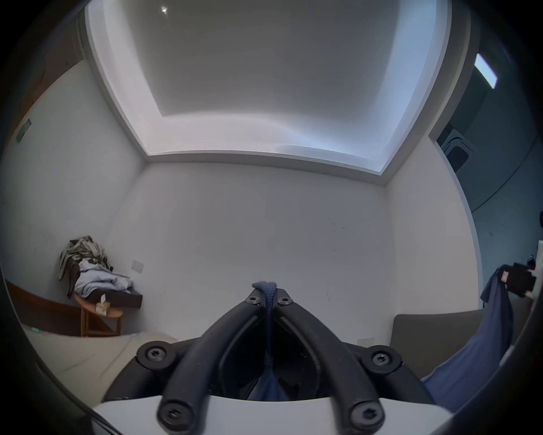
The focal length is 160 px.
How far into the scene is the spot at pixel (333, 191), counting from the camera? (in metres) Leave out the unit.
1.55
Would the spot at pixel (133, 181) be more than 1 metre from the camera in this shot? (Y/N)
Y
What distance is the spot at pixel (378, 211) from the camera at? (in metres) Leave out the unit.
1.44
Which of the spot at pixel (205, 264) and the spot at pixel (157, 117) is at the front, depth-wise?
spot at pixel (205, 264)
